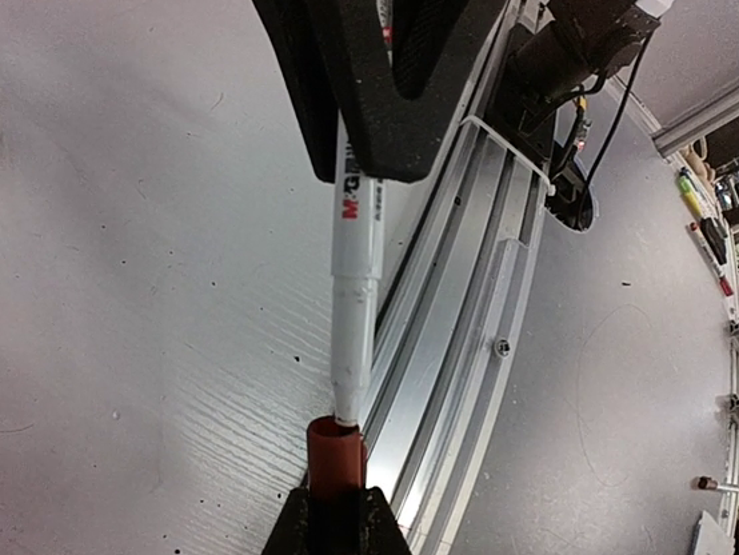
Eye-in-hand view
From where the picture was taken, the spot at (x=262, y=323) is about 222 mm away.
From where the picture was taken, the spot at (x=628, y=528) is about 293 mm away.
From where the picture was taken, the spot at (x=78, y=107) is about 206 mm away.
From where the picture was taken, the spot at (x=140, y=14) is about 242 mm away.
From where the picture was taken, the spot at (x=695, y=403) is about 402 mm away.
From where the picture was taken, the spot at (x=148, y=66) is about 234 mm away.
